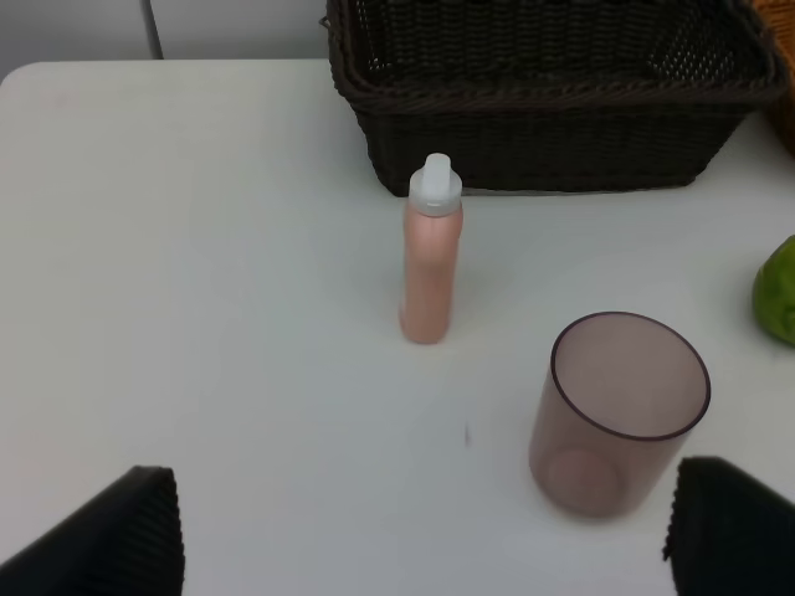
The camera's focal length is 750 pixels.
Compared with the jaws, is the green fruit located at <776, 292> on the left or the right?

right

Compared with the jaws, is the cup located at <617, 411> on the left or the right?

right

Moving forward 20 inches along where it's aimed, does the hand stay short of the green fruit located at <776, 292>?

nope

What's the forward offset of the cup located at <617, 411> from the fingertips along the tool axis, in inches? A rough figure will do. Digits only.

10

